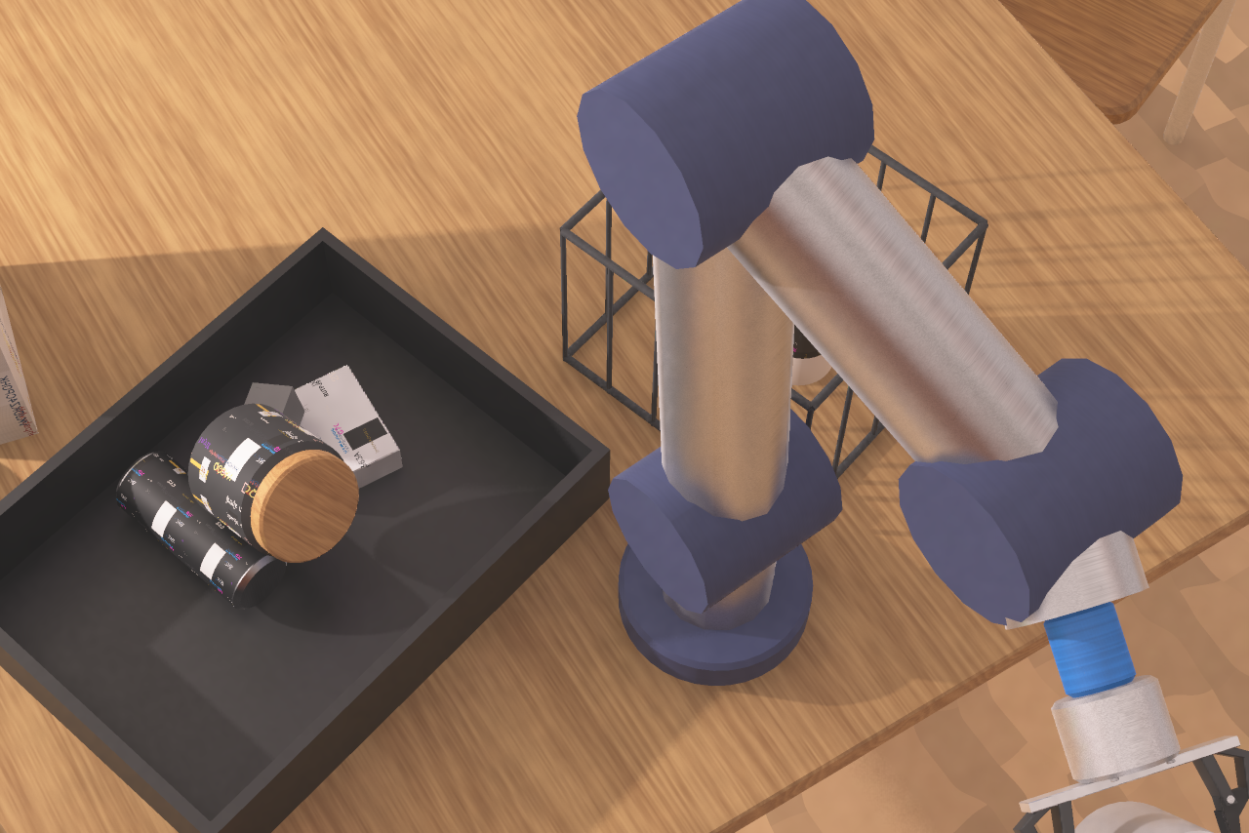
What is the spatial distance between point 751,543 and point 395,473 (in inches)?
13.74

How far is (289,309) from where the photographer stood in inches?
66.46

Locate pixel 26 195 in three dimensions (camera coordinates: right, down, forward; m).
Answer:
(-0.496, -0.183, 1.775)

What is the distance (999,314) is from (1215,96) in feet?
4.741

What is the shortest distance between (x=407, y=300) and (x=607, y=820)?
1.392 feet

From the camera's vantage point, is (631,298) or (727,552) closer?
(727,552)

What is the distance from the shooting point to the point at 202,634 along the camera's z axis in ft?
5.156

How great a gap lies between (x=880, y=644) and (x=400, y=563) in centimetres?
36.2

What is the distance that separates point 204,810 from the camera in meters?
1.503

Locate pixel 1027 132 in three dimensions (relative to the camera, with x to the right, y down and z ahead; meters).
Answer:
(0.343, -0.242, 1.822)

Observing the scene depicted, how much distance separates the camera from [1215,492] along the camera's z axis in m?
1.647

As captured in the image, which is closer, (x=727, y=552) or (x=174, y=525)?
(x=727, y=552)

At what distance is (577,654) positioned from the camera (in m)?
1.571

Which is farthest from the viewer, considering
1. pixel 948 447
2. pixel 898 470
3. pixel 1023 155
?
pixel 1023 155

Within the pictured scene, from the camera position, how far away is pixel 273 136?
5.937 feet

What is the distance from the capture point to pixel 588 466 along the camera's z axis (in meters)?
1.565

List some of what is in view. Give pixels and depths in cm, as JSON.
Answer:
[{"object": "jar", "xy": [273, 483], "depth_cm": 146.5}]

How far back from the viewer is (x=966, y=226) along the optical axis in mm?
1771
